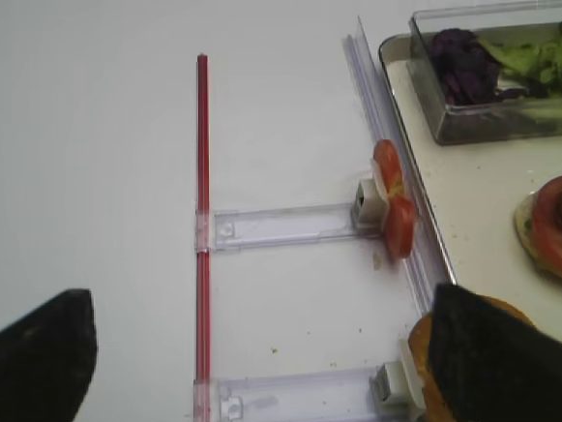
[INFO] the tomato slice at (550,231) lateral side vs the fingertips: right
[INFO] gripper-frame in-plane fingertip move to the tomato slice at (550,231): right 21.4 cm, down 7.3 cm
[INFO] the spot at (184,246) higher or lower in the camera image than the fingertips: higher
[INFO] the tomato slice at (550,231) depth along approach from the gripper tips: 21.6 cm
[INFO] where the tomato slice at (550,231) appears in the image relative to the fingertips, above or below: above
